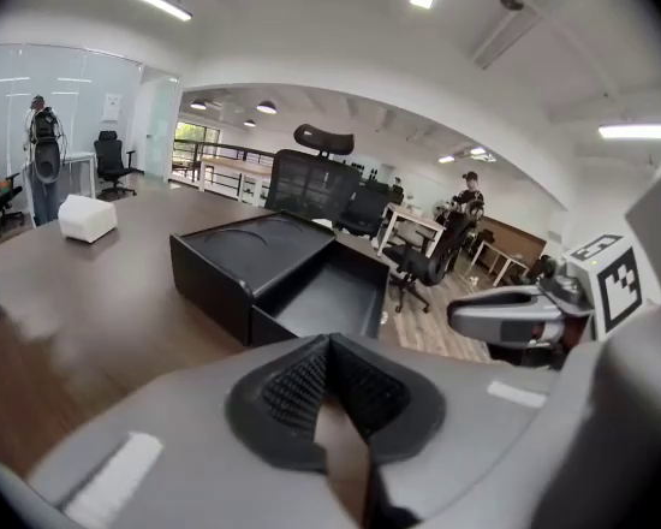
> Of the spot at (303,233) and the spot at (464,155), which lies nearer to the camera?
The spot at (303,233).
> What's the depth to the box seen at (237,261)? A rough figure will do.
About 19 centimetres.
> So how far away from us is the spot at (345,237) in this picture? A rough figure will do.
About 59 centimetres.
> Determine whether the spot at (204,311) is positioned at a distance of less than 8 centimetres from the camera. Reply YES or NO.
NO.
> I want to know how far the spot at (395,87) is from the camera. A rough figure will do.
About 170 centimetres.
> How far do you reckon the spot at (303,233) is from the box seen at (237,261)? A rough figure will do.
About 15 centimetres.
